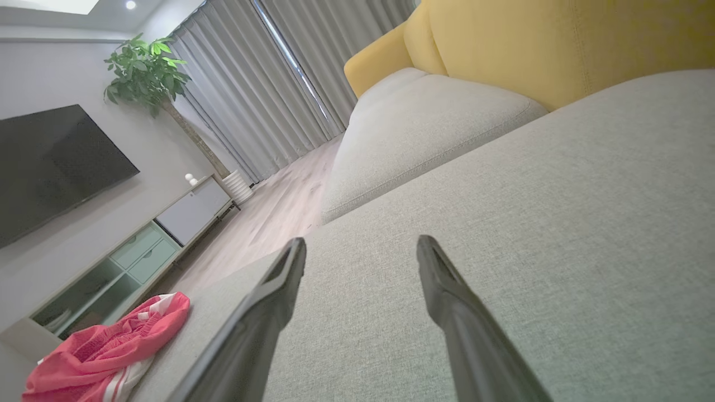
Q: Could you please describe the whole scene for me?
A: This is a tilted view of a living room, seen from just above a light grey sofa seat, with two dark gripper fingers in the foreground. Part of the sofa is yellow, and a crumpled red and white cloth lies at the lower left. Further back are a dark wall-mounted screen, a low cabinet, a tall leafy plant and grey curtains.
Q: Would you say pixel (286, 44) lies more than 20 feet from where the camera is?
A: nope
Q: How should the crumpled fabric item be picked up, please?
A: Please pinch a raised fold gently and lift it slowly so the fabric doesn't snag.
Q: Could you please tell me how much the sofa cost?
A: Sorry, the photo can't tell me that.
Q: Distance from camera: which is greater, the dark wall-mounted flat screen at (50, 162) or pixel (430, 97)?
A: Farther: the dark wall-mounted flat screen at (50, 162)
Q: camera to the leafy green potted plant at (147, 72) longer than camera to the low pale-green cabinet at (139, 251)?
A: yep
